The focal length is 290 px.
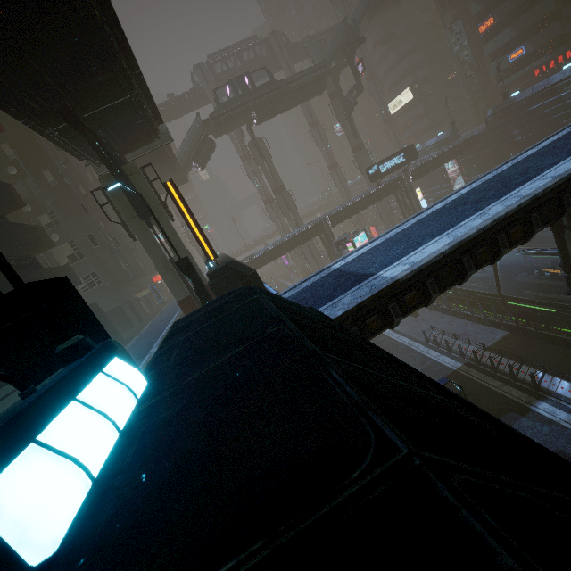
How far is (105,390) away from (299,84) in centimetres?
4798

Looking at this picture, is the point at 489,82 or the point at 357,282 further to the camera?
the point at 489,82

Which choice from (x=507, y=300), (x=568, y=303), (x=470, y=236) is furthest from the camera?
(x=507, y=300)

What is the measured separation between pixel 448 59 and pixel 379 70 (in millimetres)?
13957

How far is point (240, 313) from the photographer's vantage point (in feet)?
8.35

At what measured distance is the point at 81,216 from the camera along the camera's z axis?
25.1m

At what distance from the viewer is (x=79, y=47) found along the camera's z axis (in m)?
10.1

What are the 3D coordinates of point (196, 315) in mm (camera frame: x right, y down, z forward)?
(-1123, 378, 3611)

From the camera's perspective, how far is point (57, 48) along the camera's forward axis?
9750 mm

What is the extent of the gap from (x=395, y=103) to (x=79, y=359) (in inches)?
3201

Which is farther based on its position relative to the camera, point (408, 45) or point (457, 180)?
point (408, 45)

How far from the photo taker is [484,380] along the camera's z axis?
58.6 feet

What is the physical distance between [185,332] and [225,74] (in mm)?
65446

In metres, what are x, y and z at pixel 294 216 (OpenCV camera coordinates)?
(1.56, -11.53, 47.62)

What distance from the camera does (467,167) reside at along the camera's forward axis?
151 feet

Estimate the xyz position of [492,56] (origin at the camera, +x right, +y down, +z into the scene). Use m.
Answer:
(31.58, -34.99, 43.66)

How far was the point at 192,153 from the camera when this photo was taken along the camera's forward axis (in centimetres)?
3850

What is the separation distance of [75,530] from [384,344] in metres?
27.9

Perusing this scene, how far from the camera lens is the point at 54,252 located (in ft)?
82.3

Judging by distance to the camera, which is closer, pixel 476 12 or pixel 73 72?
pixel 73 72

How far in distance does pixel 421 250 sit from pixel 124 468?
26.8 ft

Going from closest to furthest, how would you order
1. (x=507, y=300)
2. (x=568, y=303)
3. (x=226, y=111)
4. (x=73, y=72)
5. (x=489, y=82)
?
(x=73, y=72)
(x=568, y=303)
(x=507, y=300)
(x=226, y=111)
(x=489, y=82)

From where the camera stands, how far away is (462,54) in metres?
48.3
